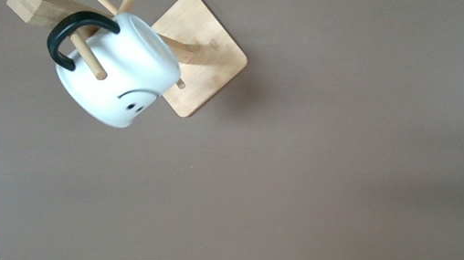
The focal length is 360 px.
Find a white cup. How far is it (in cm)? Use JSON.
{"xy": [141, 66], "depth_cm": 33.1}
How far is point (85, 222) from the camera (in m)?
0.698
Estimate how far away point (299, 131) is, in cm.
61.1
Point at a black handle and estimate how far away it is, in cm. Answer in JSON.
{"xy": [76, 20], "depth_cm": 30.5}
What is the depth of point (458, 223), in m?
0.587
